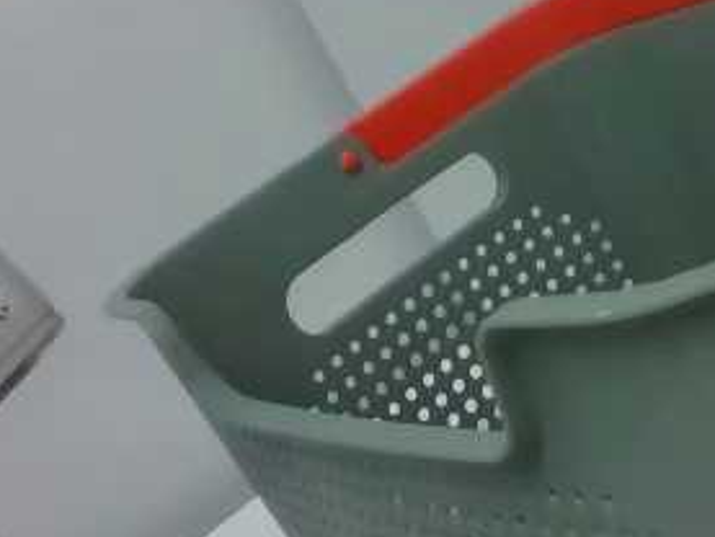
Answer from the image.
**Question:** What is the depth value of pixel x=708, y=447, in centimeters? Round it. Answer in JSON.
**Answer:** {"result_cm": 30}

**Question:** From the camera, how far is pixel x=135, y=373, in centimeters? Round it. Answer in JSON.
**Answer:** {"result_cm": 88}

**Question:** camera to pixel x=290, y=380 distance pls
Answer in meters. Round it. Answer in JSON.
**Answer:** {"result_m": 0.58}

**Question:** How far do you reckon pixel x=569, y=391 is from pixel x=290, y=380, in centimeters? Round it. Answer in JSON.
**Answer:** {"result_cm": 28}

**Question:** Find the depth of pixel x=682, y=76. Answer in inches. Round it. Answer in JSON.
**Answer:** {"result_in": 23}

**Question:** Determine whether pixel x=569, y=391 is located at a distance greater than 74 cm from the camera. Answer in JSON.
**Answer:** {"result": false}

